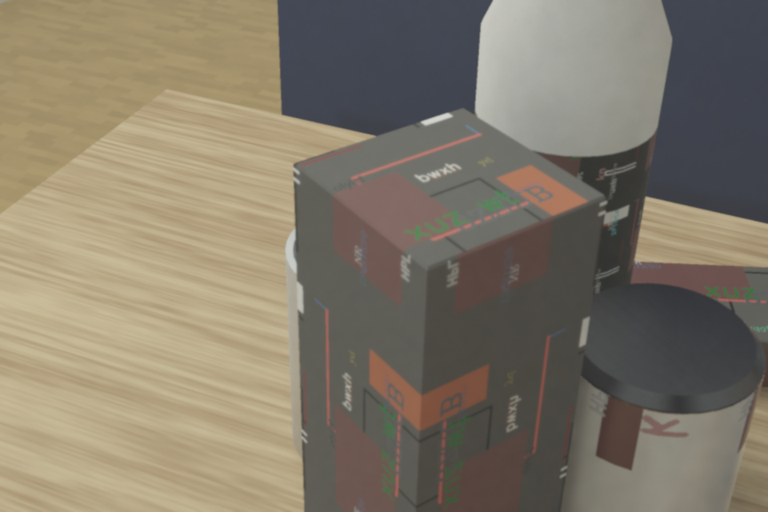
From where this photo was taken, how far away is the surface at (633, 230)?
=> approx. 48.5 centimeters
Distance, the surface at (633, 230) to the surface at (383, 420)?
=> approx. 16.8 centimeters
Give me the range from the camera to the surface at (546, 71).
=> approx. 43.1 centimeters
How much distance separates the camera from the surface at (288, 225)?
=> approx. 67.8 centimeters
